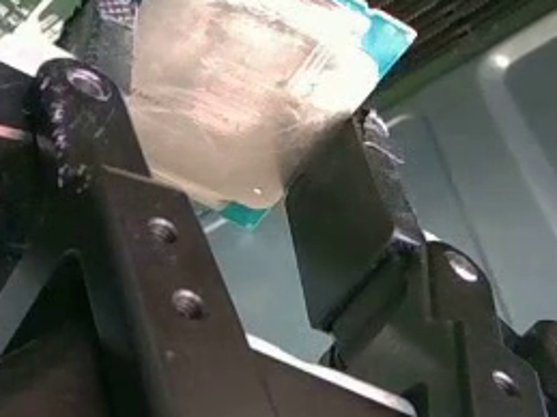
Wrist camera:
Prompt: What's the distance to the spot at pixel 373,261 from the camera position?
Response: 128 mm

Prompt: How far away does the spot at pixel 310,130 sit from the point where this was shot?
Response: 151 mm

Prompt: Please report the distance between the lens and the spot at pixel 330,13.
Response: 138 mm

